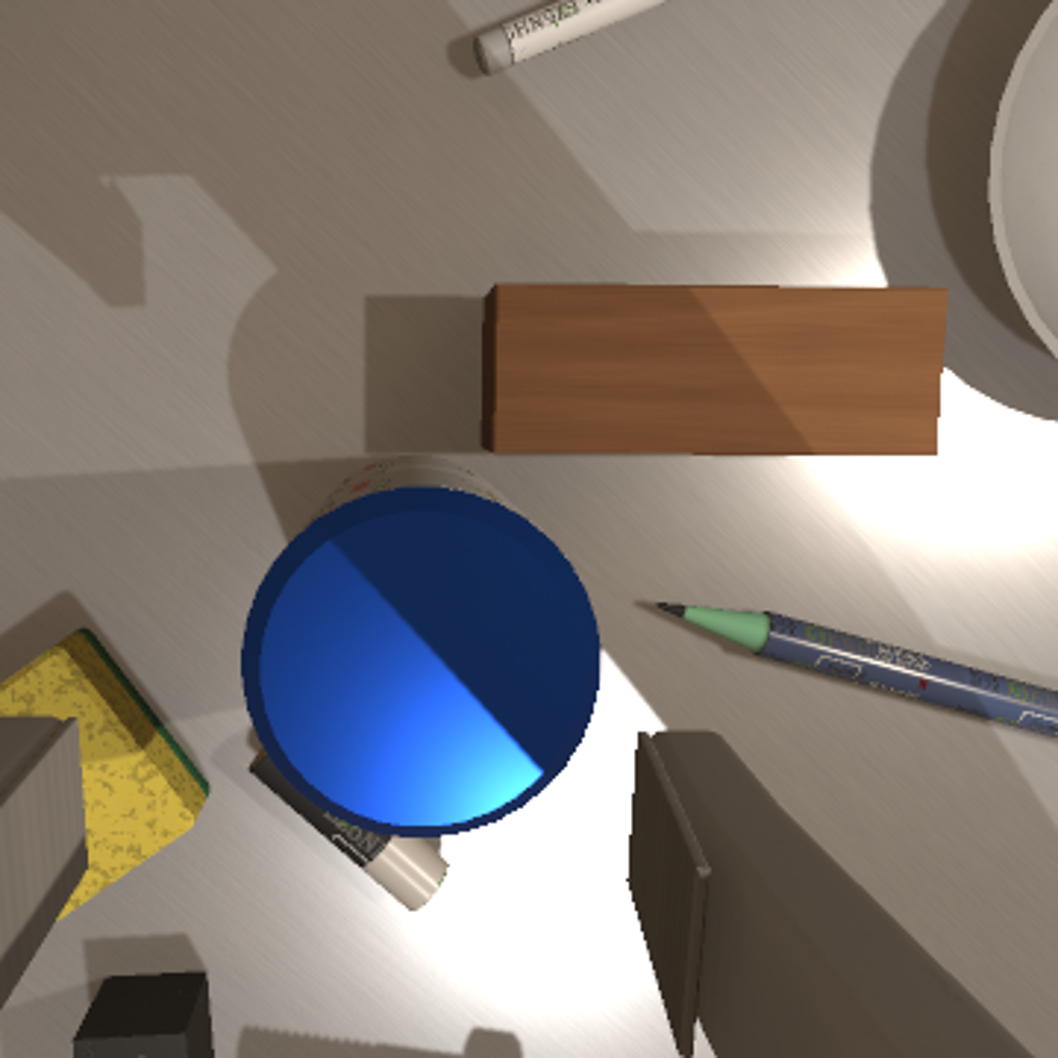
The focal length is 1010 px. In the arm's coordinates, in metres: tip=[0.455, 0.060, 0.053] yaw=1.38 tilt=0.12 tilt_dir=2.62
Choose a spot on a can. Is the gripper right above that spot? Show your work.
Can: at (421, 653)
Spot straight below the gripper: (370, 677)
Gap right in the picture: about 0.009 m
Gap up in the picture: about 0.004 m
Picture right, in the arm's axes = (cos(yaw), sin(yaw)) = (cos(1.38), sin(1.38)) = (0.190, 0.982)
Picture up, in the arm's axes = (-sin(yaw), cos(yaw)) = (-0.982, 0.190)
Move = gap right * picture right + gap up * picture up = 0.009 * (0.190, 0.982) + 0.004 * (-0.982, 0.190) = (-0.002, 0.010) m
Target = tip + move = (0.455, 0.060) + (-0.002, 0.010) = (0.453, 0.070) m
Distance to move = sqrt((-0.002)^2 + 0.010^2) = 0.010 m
Lined up (within 0.02 m)? 0.010 < 0.02, so yes
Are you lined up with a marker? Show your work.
Marker: at (906, 674)
Spot straight below the gripper: (370, 677)
Gap right in the picture: about 0.153 m
Gap up in the picture: about -0.027 m
Picture right, in the arm's axes = (cos(yaw), sin(yaw)) = (cos(1.38), sin(1.38)) = (0.190, 0.982)
Picture up, in the arm's axes = (-sin(yaw), cos(yaw)) = (-0.982, 0.190)
Move = gap right * picture right + gap up * picture up = 0.153 * (0.190, 0.982) + (-0.027) * (-0.982, 0.190) = (0.056, 0.145) m
Target = tip + move = (0.455, 0.060) + (0.056, 0.145) = (0.511, 0.205) m
Distance to move = sqrt(0.056^2 + 0.145^2) = 0.155 m
Lined up (within 0.02 m)? 0.155 >= 0.02, so no
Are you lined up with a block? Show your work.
Block: at (712, 368)
Spot straight below the gripper: (370, 677)
Gap right in the picture: about 0.083 m
Gap up in the picture: about 0.059 m
Picture right, in the arm's axes = (cos(yaw), sin(yaw)) = (cos(1.38), sin(1.38)) = (0.190, 0.982)
Picture up, in the arm's axes = (-sin(yaw), cos(yaw)) = (-0.982, 0.190)
Move = gap right * picture right + gap up * picture up = 0.083 * (0.190, 0.982) + 0.059 * (-0.982, 0.190) = (-0.042, 0.093) m
Target = tip + move = (0.455, 0.060) + (-0.042, 0.093) = (0.413, 0.153) m
Distance to move = sqrt((-0.042)^2 + 0.093^2) = 0.102 m
Lined up (within 0.02 m)? 0.102 >= 0.02, so no
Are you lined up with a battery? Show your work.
Battery: at (380, 856)
Spot straight below the gripper: (370, 677)
Gap right in the picture: about 0.001 m
Gap up in the picture: about -0.082 m
Picture right, in the arm's axes = (cos(yaw), sin(yaw)) = (cos(1.38), sin(1.38)) = (0.190, 0.982)
Picture up, in the arm's axes = (-sin(yaw), cos(yaw)) = (-0.982, 0.190)
Move = gap right * picture right + gap up * picture up = 0.001 * (0.190, 0.982) + (-0.082) * (-0.982, 0.190) = (0.081, -0.015) m
Target = tip + move = (0.455, 0.060) + (0.081, -0.015) = (0.536, 0.045) m
Distance to move = sqrt(0.081^2 + (-0.015)^2) = 0.082 m
Lined up (within 0.02 m)? 0.082 >= 0.02, so no
